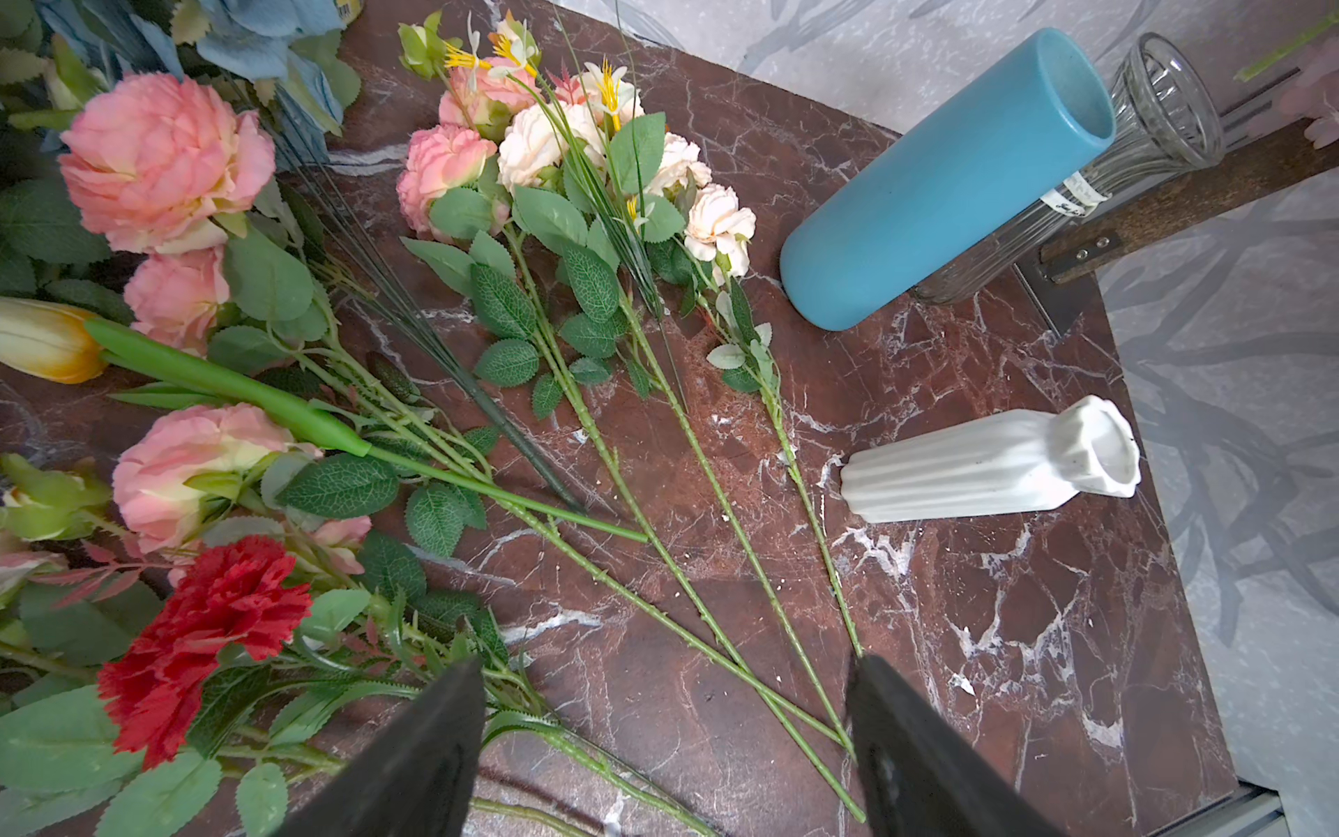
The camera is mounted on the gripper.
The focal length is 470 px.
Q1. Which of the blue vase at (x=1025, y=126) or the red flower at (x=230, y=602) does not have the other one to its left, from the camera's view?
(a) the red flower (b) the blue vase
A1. a

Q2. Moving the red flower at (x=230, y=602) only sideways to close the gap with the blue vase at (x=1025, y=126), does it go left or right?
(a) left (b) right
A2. b

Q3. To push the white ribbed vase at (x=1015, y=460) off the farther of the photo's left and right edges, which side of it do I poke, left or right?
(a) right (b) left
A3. a

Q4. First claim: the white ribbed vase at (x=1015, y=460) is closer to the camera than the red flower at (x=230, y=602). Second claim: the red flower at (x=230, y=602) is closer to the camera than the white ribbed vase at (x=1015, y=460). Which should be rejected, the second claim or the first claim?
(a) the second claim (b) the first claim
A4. b

